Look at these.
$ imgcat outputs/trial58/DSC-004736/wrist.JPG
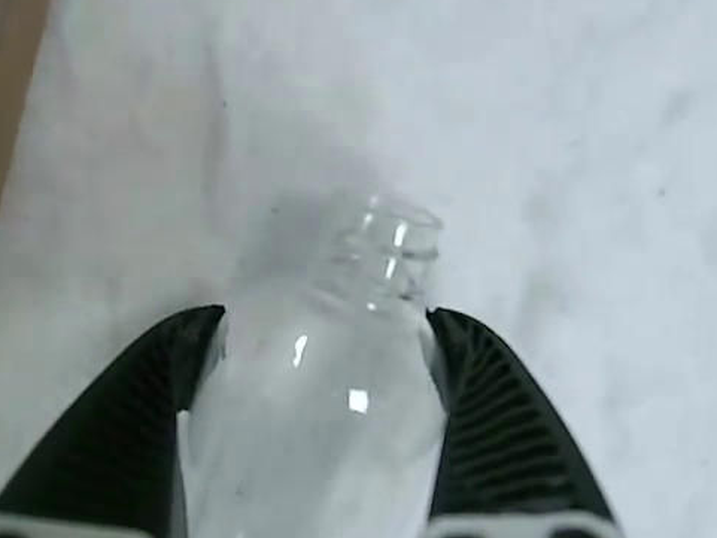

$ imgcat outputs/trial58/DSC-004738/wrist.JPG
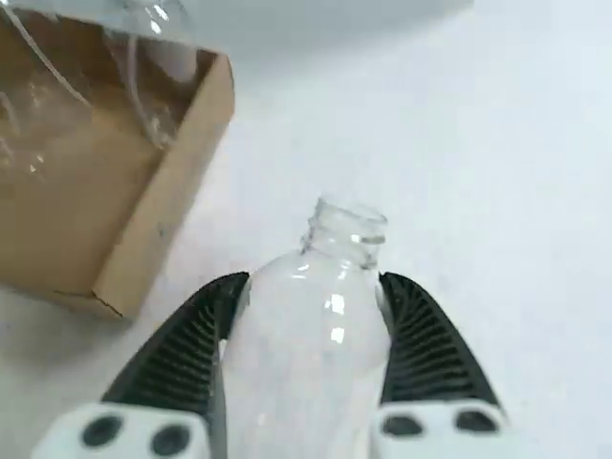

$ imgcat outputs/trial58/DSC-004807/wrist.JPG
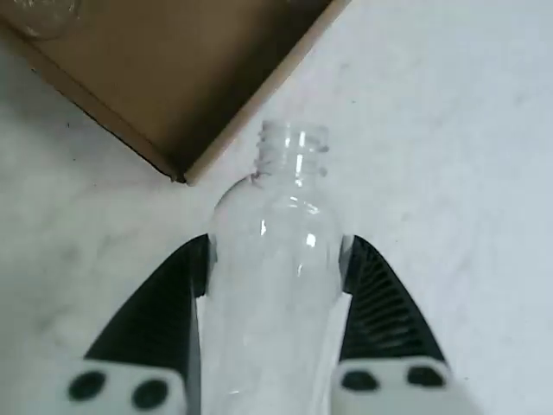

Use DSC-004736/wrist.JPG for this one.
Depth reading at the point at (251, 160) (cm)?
13.6
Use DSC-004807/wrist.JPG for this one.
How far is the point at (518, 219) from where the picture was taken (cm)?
24.9
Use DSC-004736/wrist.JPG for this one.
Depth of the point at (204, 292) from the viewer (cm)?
14.2
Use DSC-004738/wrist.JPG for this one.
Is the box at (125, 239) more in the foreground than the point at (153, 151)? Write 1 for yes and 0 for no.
1
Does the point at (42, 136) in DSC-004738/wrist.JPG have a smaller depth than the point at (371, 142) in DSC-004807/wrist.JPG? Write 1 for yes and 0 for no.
0
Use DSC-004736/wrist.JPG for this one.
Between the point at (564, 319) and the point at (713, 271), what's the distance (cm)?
3.2
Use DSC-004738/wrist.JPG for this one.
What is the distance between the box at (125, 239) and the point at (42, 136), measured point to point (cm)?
13.6
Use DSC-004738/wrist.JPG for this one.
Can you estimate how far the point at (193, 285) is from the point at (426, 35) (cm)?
29.9
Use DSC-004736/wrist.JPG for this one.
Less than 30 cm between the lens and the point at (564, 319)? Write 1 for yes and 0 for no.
1
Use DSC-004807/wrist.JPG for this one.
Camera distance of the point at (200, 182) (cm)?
22.2
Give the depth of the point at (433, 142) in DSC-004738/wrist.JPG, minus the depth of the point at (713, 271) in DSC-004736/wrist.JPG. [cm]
17.9
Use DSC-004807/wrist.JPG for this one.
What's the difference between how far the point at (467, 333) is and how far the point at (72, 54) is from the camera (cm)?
4.0
